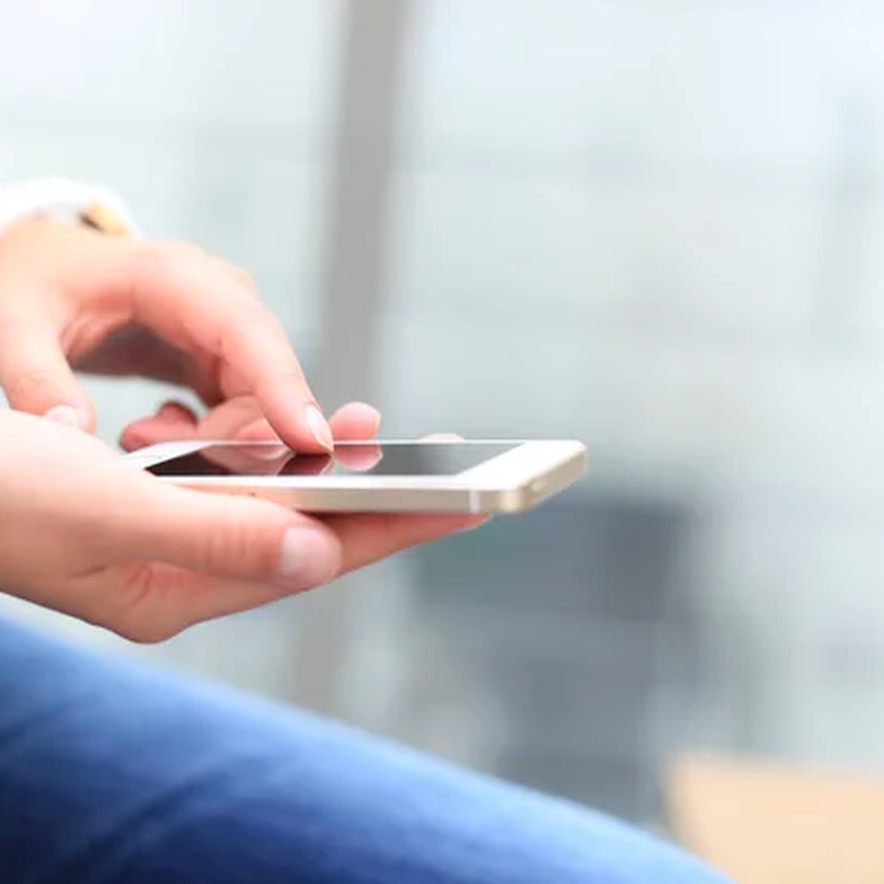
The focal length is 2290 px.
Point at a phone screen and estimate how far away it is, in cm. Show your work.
Position in the image: (339, 460)
Endpoints: (149, 469), (511, 447)
Size in the image = √((511 - 149)² + (469 - 447)²) = 363 px
Physical size ≈ 9.6 cm
Depth = focal length · physical size / size in the image = 2290 · 9.6 / 363 = 60.6 cm
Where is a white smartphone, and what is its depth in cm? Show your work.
Position in the image: (376, 476)
Endpoints: (129, 458), (580, 476)
Size in the image = √((580 - 129)² + (476 - 458)²) = 451 px
Physical size ≈ 11.3 cm
Depth = focal length · physical size / size in the image = 2290 · 11.3 / 451 = 57.4 cm
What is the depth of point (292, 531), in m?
0.545
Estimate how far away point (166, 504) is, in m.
0.546
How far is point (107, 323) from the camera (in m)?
0.715
